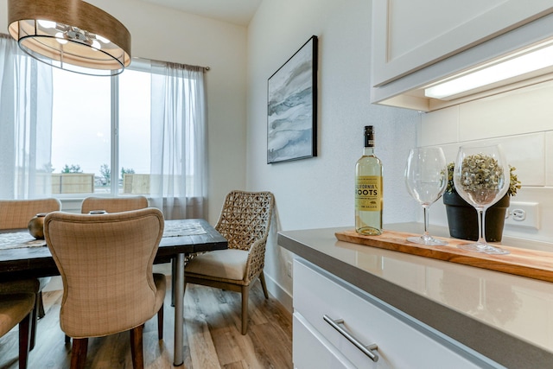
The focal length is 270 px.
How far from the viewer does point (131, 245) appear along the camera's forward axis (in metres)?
1.19

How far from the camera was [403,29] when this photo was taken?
776mm

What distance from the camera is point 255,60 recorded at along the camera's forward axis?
3.04m

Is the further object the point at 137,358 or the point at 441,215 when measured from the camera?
the point at 137,358

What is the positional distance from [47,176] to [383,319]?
10.4 feet

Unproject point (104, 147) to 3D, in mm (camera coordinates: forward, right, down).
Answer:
(2852, -1844, -399)

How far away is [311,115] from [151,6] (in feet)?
8.02

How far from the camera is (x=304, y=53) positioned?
191cm

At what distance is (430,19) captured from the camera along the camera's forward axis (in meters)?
0.69

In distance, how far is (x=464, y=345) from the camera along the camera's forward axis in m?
0.36

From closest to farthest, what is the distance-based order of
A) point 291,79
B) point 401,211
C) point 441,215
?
point 441,215, point 401,211, point 291,79

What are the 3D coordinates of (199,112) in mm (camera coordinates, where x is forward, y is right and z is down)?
(3021, -881, -817)

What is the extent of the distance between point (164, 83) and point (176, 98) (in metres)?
0.20

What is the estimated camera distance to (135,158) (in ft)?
9.62

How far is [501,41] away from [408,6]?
0.31 metres

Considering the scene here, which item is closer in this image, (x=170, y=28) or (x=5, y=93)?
(x=5, y=93)

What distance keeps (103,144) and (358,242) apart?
3.00 meters

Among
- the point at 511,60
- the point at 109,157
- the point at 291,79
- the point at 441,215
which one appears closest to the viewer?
the point at 511,60

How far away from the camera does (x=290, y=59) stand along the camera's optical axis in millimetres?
2107

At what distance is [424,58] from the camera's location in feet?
2.29

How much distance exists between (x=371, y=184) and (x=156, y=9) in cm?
331

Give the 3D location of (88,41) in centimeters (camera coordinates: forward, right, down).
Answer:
(152, -108, -82)

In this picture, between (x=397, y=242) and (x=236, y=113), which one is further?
(x=236, y=113)
